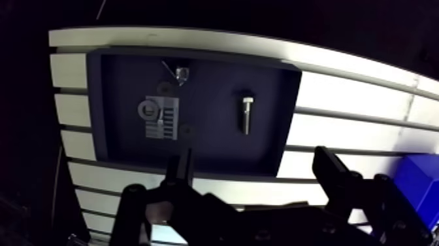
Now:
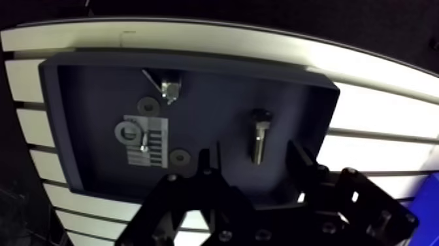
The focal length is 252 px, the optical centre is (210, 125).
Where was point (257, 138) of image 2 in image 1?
[244, 111]
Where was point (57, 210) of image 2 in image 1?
[76, 189]
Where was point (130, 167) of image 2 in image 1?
[147, 139]
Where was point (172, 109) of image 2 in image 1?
[183, 90]
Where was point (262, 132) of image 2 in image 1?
[248, 106]
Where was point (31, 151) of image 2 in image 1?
[61, 131]
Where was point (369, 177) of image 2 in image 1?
[344, 155]
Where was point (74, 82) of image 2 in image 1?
[110, 70]
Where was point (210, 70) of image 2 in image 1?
[209, 58]
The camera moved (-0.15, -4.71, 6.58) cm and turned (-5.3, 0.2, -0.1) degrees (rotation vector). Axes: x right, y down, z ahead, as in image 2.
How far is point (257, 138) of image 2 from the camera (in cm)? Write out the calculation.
In image 1: (244, 111)
Lens distortion: small
Without the rotation = (244, 111) rotated by (5.3, -0.2, 0.1) degrees = (243, 88)
Disparity in y = 88 - 138 = -50 px
Pixels from centre = 88 - 125 = -37 px
Depth = (focal length · move down - pixels from centre · move ahead) / disparity = (252 · (-4.71) - (-37) · 6.58) / (-50) = (-1186.92 - (-243.46)) / (-50) = -943.46 / (-50) = 18.9 cm
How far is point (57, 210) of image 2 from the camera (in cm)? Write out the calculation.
In image 1: (76, 189)
Lens distortion: too large to triangulate
Depth by eye ≈ 27.2 cm
